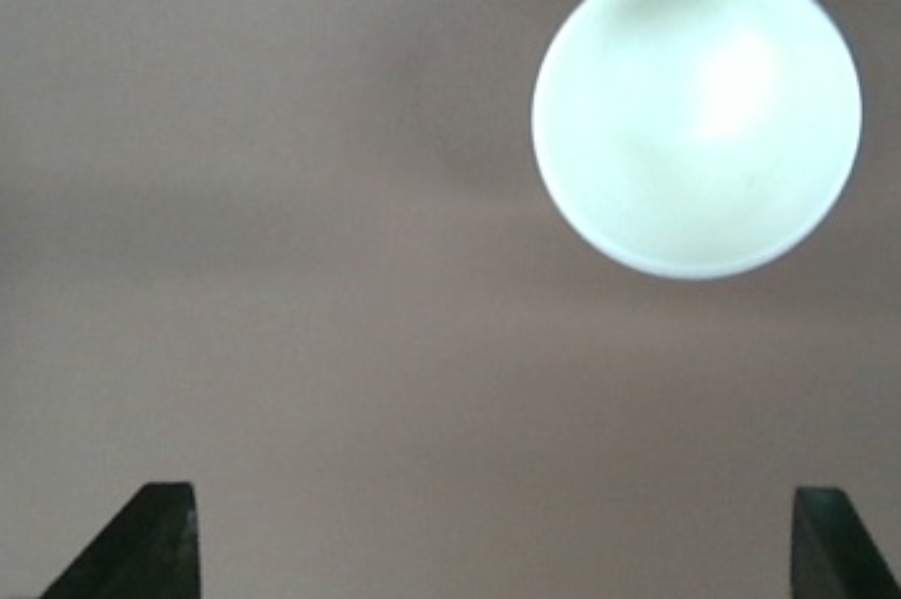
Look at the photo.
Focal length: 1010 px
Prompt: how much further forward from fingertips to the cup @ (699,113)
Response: Approximately 14.8 cm.

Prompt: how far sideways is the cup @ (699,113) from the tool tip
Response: 5.3 cm to the right.

